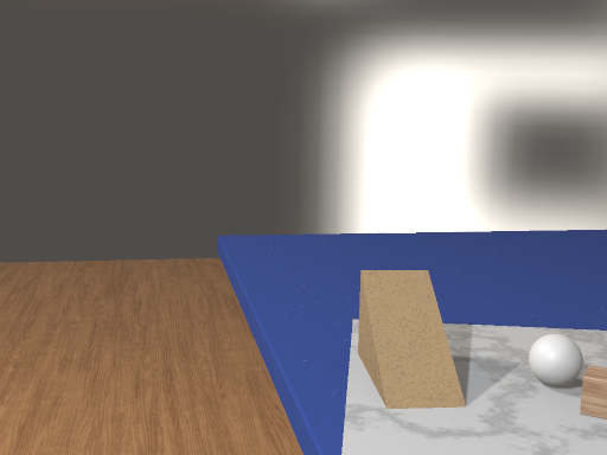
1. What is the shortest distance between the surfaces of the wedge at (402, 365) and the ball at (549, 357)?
about 7 cm
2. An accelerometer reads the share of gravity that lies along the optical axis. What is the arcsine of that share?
about 10°
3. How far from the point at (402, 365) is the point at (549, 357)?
about 12 cm
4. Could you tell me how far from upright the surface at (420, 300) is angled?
about 58°
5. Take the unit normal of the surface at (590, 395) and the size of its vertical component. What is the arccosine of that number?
about 90°
